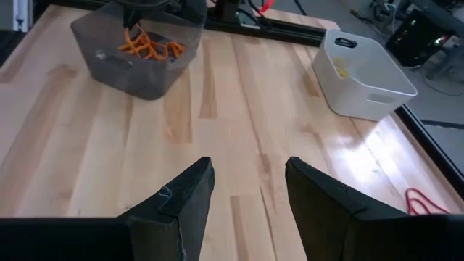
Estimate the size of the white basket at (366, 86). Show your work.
Actual span ≈ 21.1 cm
Edge pixels: (325, 38), (386, 115)
Span in pixels = sqrt((386 - 325)^2 + (115 - 38)^2) = 98 px
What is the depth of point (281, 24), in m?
0.631
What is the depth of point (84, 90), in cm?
35.0
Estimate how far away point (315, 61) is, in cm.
53.9
